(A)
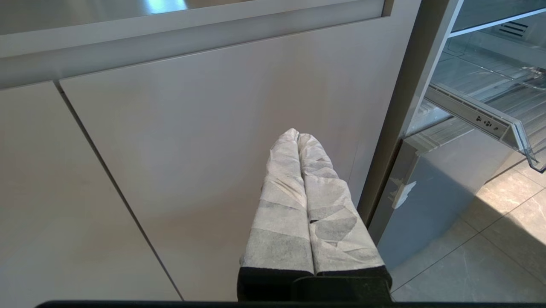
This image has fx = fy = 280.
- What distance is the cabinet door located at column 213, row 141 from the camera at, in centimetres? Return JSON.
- {"estimate_cm": 43.0}
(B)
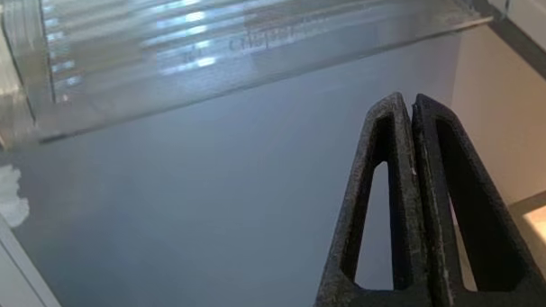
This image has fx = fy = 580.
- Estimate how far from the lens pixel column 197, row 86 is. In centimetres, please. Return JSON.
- {"estimate_cm": 49.8}
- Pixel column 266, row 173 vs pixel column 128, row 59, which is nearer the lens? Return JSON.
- {"estimate": "pixel column 128, row 59"}
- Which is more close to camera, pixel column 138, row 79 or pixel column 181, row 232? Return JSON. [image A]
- {"estimate": "pixel column 138, row 79"}
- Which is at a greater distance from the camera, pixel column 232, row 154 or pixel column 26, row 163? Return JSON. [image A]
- {"estimate": "pixel column 232, row 154"}
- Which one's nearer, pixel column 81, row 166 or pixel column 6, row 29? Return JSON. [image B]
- {"estimate": "pixel column 6, row 29"}
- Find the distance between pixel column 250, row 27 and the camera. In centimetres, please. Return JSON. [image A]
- {"estimate_cm": 35.4}
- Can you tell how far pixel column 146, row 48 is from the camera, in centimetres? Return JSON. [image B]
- {"estimate_cm": 45.4}
